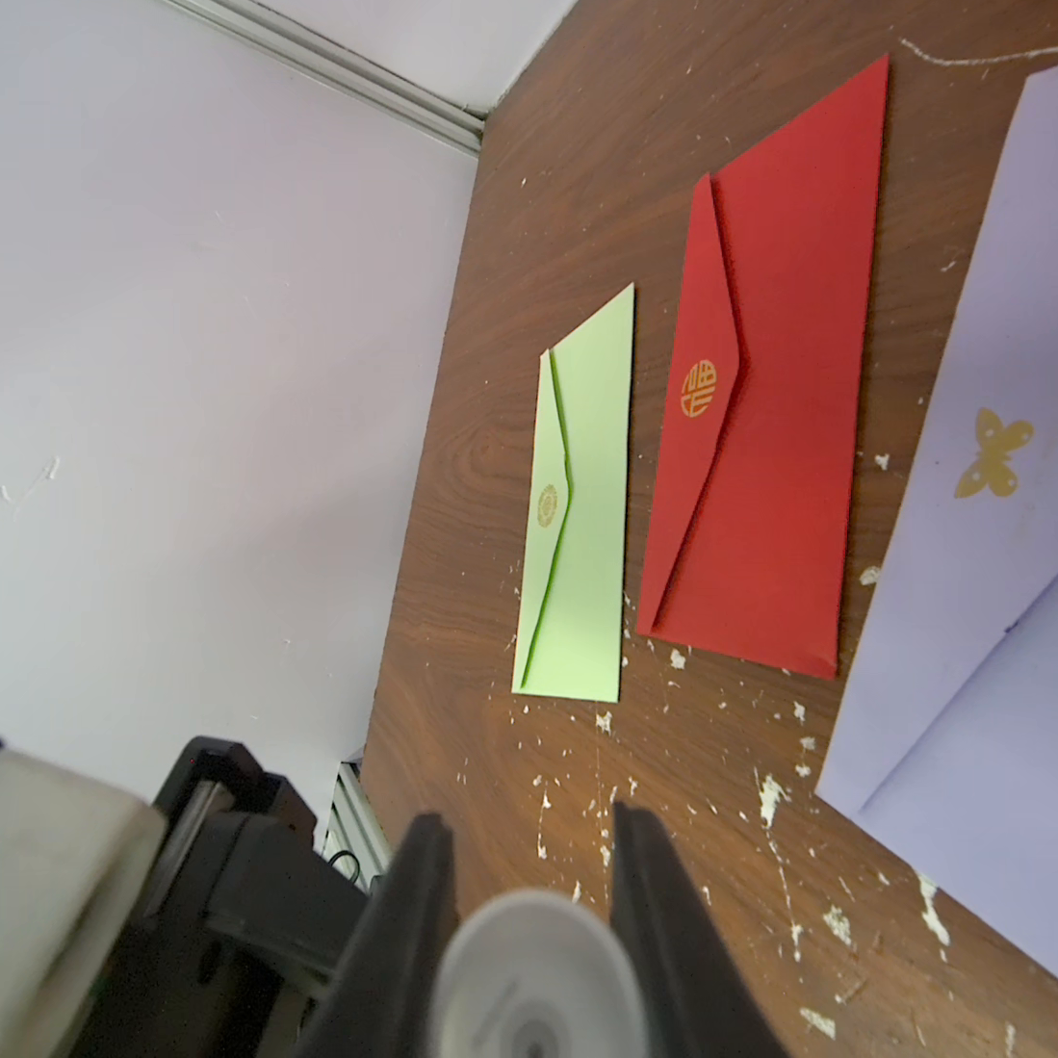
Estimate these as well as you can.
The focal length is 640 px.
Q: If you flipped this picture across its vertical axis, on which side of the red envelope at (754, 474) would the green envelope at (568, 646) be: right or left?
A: right
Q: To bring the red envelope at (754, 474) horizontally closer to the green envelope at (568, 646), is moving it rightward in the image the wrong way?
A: yes
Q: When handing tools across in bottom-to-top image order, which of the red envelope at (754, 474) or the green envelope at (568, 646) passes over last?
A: the red envelope
